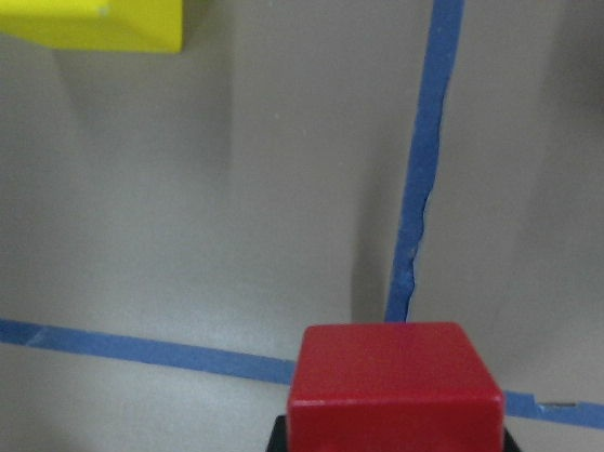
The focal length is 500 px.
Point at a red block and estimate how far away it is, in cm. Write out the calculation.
Pixel: (395, 404)
Endpoints: (288, 421), (501, 421)
Size in the image = 501 - 288 = 213 px
Real size ≈ 5.3 cm
Distance from the camera = focal length * real size / size in the image = 500 * 5.3 / 213 = 12.4 cm
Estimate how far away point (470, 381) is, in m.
0.133
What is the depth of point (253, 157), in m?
0.176
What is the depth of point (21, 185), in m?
0.184
